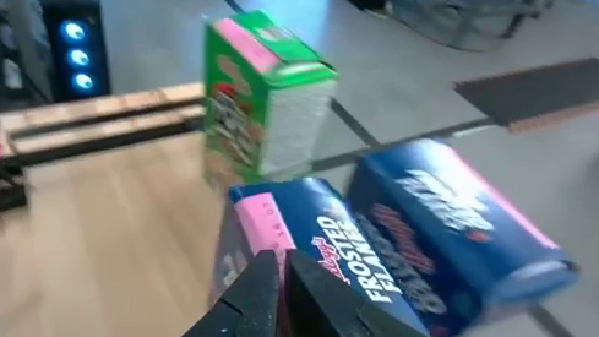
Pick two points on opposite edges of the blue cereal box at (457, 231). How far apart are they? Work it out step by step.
Real span ~ 6.8 cm
Endpoints: (400, 146), (512, 313)
Apparent span = sqrt((512 - 400)**2 + (313 - 146)**2) = 201 px
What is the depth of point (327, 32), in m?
2.724
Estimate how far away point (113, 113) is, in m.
0.572
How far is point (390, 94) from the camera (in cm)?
224.0
